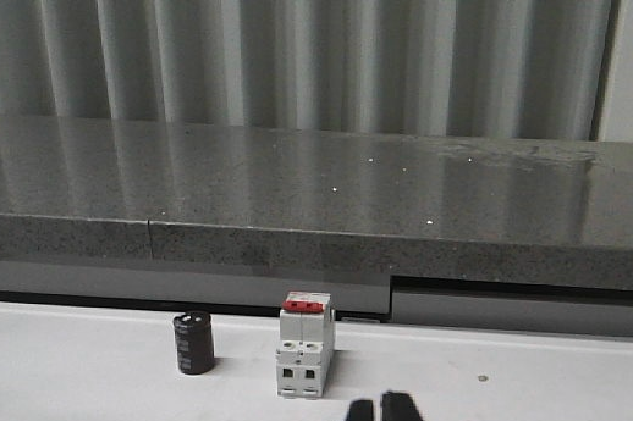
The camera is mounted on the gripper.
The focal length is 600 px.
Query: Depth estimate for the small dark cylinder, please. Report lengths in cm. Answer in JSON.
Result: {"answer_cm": 48.8}
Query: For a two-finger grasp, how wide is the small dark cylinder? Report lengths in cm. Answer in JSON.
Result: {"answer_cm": 2.8}
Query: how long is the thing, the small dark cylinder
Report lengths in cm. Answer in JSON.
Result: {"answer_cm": 5.2}
